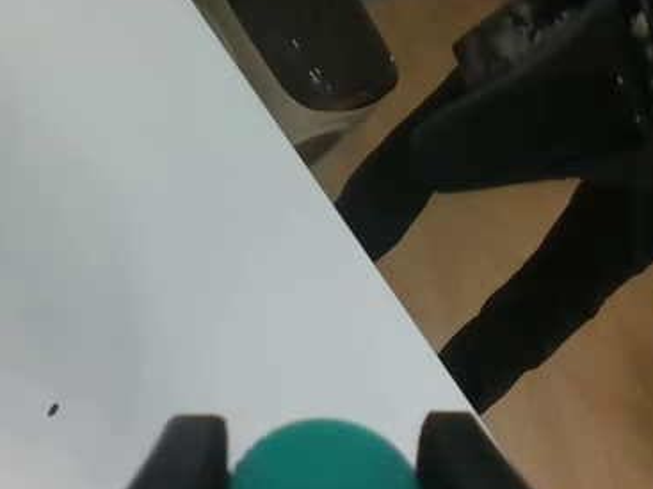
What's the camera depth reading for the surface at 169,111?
0.628 m
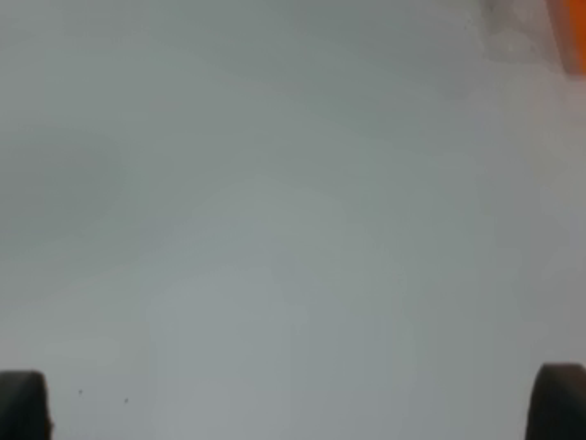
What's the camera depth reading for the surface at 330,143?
0.418 m
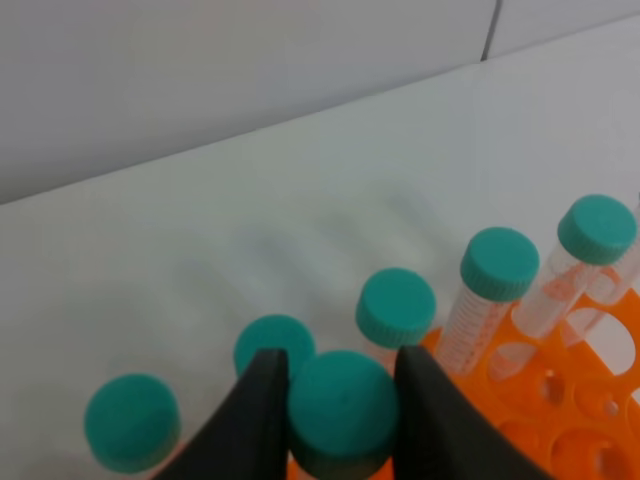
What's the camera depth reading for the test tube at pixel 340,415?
0.105 m
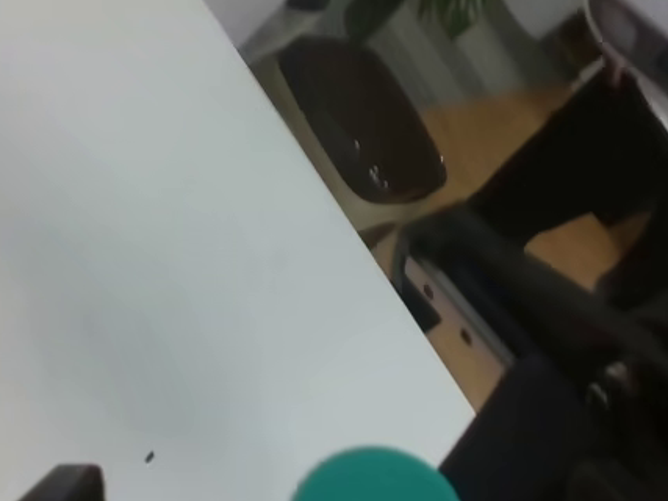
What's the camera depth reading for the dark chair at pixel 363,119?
1.430 m
